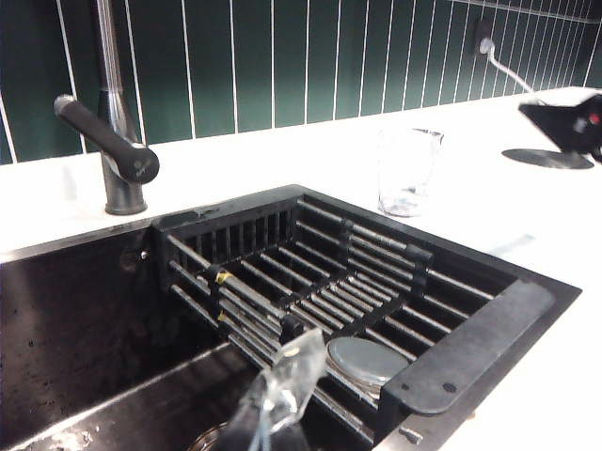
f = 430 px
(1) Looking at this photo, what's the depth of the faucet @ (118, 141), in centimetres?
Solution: Maybe 42.7 cm.
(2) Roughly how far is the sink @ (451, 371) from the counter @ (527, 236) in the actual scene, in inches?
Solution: About 11.6 in.
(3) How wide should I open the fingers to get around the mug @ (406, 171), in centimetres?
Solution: 6.6 cm
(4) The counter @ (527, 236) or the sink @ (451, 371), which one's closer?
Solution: That's the sink.
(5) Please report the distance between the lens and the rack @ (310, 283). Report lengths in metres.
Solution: Looks like 0.515 m.
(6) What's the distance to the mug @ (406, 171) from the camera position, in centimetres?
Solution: Depth: 51.5 cm.
